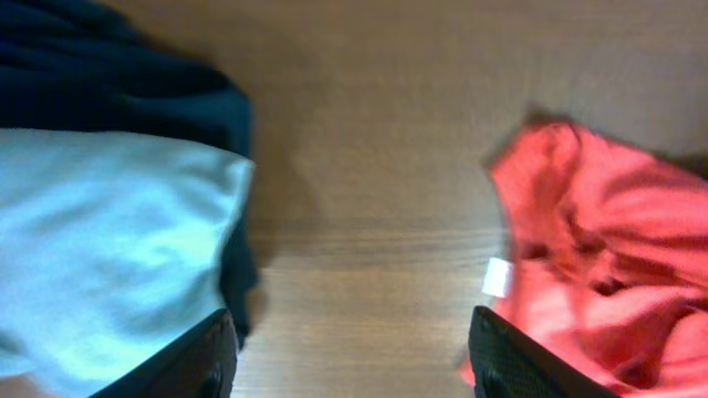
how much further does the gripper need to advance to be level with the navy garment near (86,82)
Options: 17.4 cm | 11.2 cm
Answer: 17.4 cm
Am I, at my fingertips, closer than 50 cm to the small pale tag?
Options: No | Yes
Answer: Yes
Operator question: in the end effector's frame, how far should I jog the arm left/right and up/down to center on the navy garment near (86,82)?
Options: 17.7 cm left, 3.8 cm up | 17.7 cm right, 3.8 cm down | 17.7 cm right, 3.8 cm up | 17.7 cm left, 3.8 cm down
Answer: 17.7 cm left, 3.8 cm up
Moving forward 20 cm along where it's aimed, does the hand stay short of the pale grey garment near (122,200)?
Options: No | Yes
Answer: No
